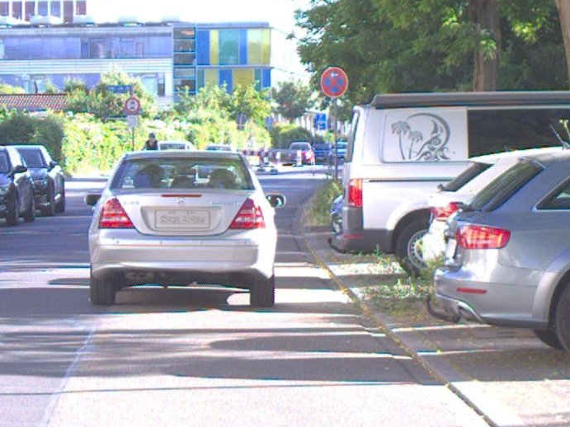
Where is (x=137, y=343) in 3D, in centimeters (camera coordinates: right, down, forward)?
(-108, 95, 2078)

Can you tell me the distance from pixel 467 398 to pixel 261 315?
24.4 ft

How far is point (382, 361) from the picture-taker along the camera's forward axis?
63.9ft

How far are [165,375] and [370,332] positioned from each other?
461 cm

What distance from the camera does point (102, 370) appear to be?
59.9ft

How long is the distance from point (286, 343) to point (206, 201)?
147 inches

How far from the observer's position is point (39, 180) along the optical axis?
51443 mm

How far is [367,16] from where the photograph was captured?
212 feet

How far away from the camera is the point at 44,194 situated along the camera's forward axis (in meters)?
51.7

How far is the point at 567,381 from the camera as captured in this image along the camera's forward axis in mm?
17888

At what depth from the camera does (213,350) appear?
20.0 m

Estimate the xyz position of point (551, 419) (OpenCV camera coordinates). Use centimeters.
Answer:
(145, 111, 1552)

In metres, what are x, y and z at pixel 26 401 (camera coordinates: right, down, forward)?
(-1.46, 1.06, 16.00)

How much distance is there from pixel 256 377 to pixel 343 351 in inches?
102

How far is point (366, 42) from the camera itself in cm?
6553

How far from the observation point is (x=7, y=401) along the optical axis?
1602 cm
